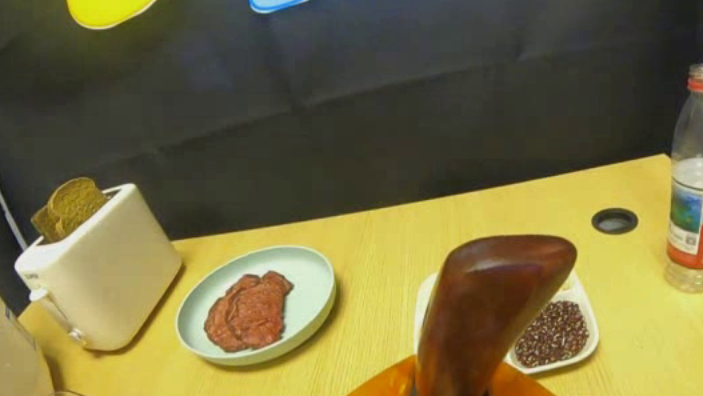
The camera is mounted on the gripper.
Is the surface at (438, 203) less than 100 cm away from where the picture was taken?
yes
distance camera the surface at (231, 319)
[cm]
45 cm
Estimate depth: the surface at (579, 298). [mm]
335 mm
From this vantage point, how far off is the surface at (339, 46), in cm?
61 cm
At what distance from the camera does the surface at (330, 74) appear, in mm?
631 mm
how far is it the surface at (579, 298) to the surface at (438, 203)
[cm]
30 cm
